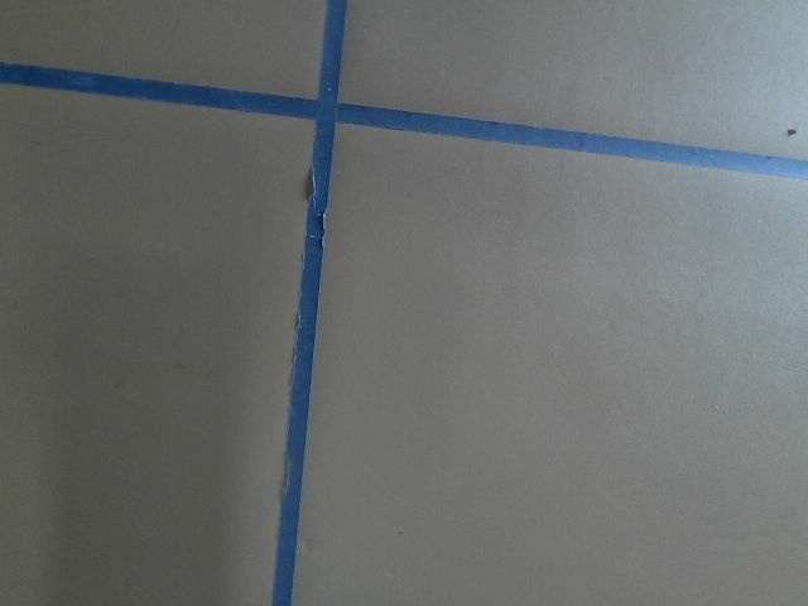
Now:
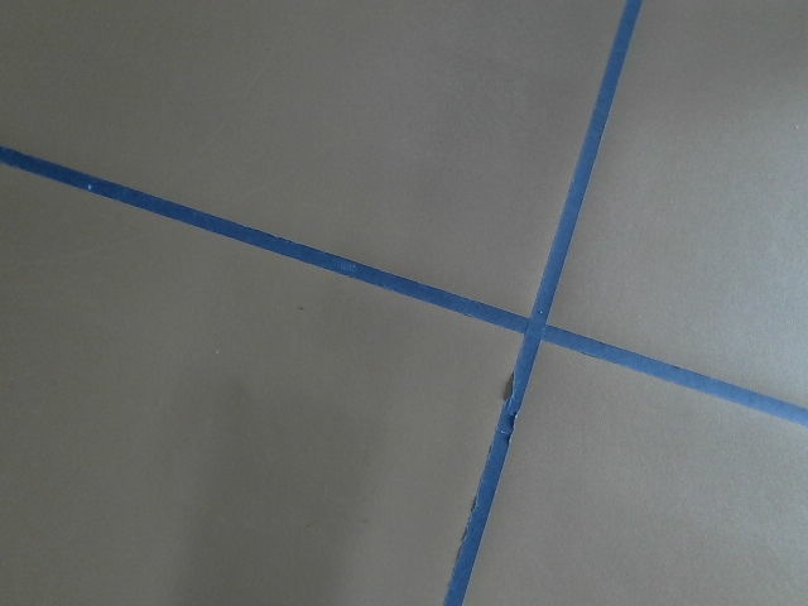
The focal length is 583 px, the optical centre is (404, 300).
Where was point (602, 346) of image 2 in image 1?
[407, 115]
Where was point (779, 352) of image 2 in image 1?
[606, 83]
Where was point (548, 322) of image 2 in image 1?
[340, 100]
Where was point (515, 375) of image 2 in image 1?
[314, 169]
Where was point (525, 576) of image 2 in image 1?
[370, 382]
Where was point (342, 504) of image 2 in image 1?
[150, 354]
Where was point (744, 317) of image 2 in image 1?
[562, 49]
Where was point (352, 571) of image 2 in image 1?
[180, 421]
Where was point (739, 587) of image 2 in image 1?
[596, 343]
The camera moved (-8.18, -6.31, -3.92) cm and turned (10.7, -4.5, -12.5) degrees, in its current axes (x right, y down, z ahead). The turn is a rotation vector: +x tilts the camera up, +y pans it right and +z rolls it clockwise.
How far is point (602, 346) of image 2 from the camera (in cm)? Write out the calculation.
Same point in image 1: (407, 115)
Lens distortion: small
With the camera's turn undone = (407, 115) rotated by (-10.7, 4.5, 12.5) degrees = (479, 238)
Parallax in x = 479 − 602 = -123 px
Pixels from centre = 479 − 404 = 75 px
Depth = (focal length × move right − pixels from centre × move ahead) ÷ parallax = (583 × (-8.18) − 75 × (-3.92)) ÷ (-123) = (-4768.94 − (-294)) ÷ (-123) = -4474.94 ÷ (-123) = 36.4 cm
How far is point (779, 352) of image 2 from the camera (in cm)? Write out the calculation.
Same point in image 1: (606, 83)
Lens distortion: small
With the camera's turn undone = (606, 83) rotated by (-10.7, 4.5, 12.5) degrees = (679, 247)
Parallax in y = 247 − 352 = -105 px
Pixels from centre = 247 − 300 = -53 px
Depth = (focal length × move down − pixels from centre × move ahead) ÷ parallax = (583 × (-6.31) − (-53) × (-3.92)) ÷ (-105) = (-3678.73 − 207.76) ÷ (-105) = -3886.49 ÷ (-105) = 37.0 cm
